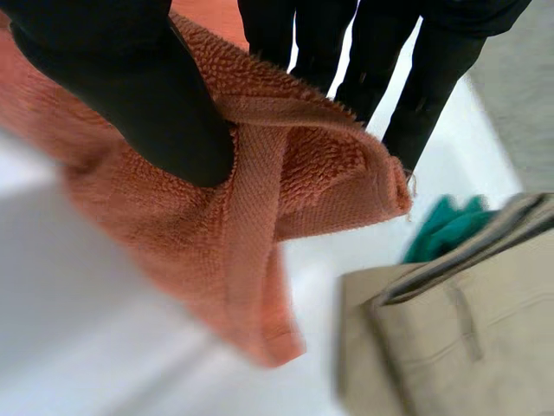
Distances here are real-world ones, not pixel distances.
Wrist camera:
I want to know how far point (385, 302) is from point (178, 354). Best guess: 126 millimetres.
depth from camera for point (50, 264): Close to 169 millimetres.
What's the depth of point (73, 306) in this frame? That's 171 millimetres.
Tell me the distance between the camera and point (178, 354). Around 190 millimetres.
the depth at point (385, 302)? Roughly 211 millimetres.
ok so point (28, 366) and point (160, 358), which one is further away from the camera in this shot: Probably point (160, 358).
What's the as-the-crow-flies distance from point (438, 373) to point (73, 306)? Estimated: 205 millimetres.
